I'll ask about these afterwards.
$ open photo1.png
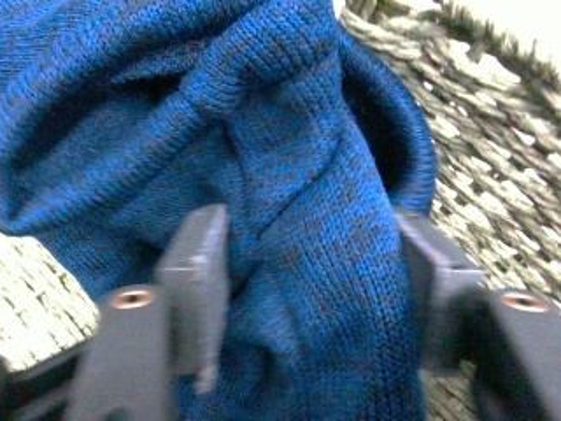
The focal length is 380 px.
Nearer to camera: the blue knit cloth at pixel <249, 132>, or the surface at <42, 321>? blue knit cloth at pixel <249, 132>
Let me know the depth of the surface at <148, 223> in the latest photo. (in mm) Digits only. 97
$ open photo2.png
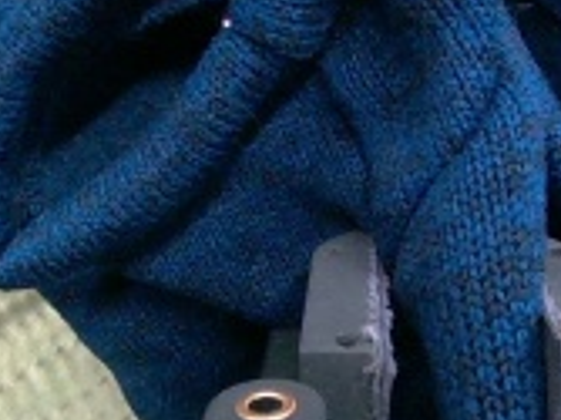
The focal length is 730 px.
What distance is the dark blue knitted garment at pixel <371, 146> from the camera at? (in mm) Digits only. 96
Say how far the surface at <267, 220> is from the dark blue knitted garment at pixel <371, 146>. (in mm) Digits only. 21
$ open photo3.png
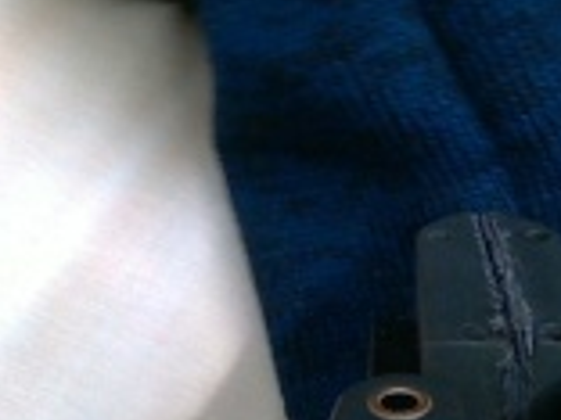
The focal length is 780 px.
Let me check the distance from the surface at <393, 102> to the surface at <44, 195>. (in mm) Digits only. 62
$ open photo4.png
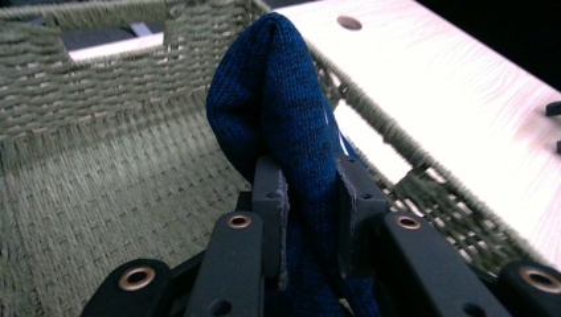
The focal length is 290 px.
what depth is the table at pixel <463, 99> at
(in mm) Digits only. 462
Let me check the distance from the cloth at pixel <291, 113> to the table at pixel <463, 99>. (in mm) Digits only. 484
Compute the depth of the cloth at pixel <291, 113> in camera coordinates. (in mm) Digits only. 88
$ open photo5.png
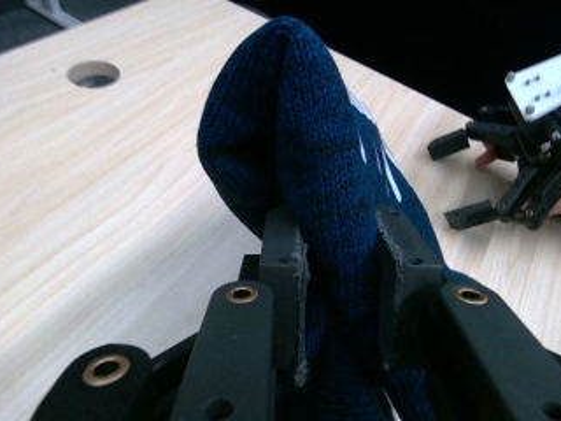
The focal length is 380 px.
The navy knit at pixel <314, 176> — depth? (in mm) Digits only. 87
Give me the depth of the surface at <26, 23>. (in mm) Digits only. 1587
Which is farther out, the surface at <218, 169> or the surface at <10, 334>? surface at <10, 334>
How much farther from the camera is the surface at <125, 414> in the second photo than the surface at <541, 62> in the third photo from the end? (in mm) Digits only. 212
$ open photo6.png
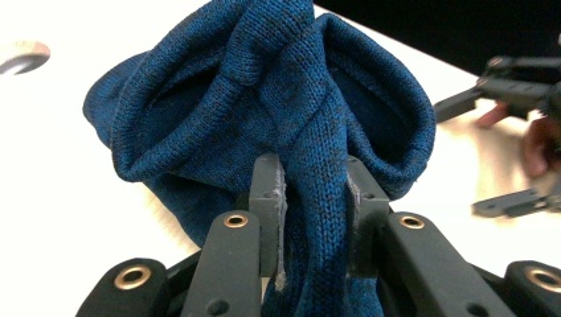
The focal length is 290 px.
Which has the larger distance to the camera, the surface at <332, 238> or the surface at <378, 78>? surface at <378, 78>
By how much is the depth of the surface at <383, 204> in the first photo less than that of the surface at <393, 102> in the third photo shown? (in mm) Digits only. 21
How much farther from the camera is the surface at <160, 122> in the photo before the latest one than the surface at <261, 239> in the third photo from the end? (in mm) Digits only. 310
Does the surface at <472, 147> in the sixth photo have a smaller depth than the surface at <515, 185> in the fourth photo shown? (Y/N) Y
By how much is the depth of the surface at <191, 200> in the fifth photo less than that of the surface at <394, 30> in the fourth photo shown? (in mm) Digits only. 231
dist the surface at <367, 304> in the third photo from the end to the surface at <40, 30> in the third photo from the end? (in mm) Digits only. 274
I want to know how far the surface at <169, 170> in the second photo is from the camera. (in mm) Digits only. 101
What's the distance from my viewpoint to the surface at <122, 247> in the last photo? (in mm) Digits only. 178
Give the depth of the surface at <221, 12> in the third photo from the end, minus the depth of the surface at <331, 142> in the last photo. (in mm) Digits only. 195
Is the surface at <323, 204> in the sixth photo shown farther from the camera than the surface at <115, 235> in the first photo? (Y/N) N
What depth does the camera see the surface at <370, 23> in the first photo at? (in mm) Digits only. 95
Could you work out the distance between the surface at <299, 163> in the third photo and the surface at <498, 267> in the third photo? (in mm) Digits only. 37
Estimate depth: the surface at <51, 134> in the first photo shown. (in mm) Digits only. 91
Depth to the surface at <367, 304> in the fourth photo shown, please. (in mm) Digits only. 90
